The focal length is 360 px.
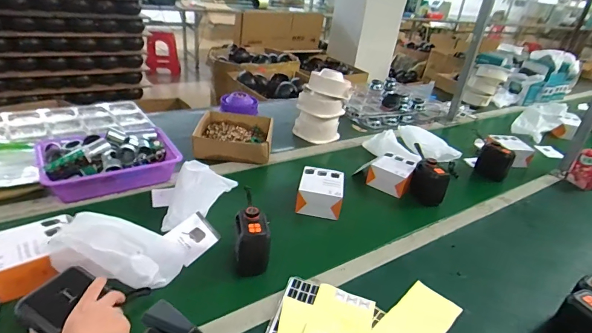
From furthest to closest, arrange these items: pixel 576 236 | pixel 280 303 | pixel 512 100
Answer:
pixel 512 100 > pixel 576 236 > pixel 280 303

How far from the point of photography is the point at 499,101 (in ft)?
5.71

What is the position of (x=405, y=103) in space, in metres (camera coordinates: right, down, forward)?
(0.439, -0.253, 1.442)

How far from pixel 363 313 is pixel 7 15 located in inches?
94.54

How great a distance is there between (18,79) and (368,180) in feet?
6.73

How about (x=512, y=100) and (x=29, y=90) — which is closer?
(x=512, y=100)

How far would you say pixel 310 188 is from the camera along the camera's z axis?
80.8cm

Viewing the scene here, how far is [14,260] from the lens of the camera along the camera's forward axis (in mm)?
540

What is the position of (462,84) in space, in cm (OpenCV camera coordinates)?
(64.6, -31.8, 139.8)

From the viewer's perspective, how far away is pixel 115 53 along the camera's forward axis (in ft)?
7.33

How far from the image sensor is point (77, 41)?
6.852 feet

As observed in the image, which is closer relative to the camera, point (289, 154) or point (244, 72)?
point (289, 154)

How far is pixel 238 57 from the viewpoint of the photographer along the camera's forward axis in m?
2.31

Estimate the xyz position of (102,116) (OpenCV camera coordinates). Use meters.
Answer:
(-0.604, -0.157, 1.124)

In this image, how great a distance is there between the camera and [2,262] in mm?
533

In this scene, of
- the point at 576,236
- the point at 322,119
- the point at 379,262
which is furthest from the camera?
the point at 322,119

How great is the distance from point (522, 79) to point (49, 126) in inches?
77.41

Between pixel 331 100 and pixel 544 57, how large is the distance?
1.38 m

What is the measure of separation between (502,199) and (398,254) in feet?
1.41

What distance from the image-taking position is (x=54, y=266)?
1.830 feet

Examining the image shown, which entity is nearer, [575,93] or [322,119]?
[322,119]

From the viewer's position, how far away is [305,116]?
1.16m

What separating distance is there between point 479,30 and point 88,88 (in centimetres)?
209.6
